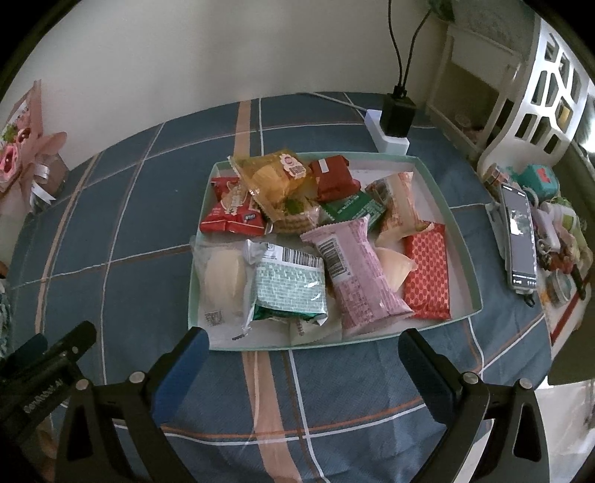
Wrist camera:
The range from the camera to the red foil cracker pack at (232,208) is 228 millimetres.
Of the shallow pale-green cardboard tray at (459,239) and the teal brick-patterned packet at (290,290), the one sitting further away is the shallow pale-green cardboard tray.
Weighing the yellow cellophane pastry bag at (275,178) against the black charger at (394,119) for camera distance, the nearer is the yellow cellophane pastry bag.
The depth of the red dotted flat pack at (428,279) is 219 millimetres.
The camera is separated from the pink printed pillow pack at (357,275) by 176 millimetres.
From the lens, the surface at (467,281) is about 211 millimetres away.
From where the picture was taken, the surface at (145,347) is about 195 millimetres away.
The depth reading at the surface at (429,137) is 365 millimetres.
